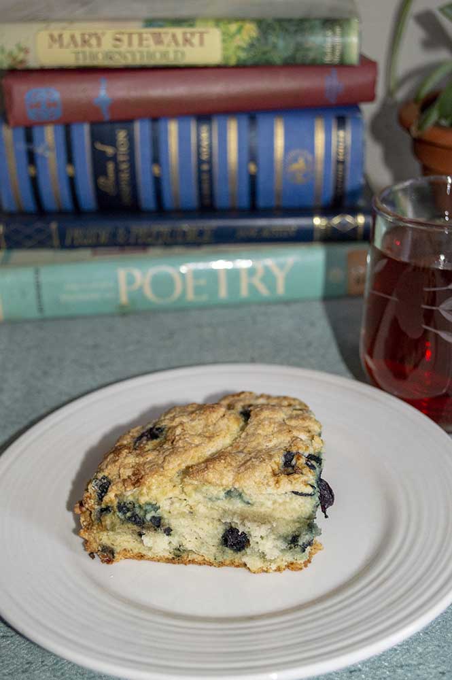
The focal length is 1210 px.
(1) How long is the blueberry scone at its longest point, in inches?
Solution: ~4.0 inches
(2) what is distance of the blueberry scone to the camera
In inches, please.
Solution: ~19.1 inches
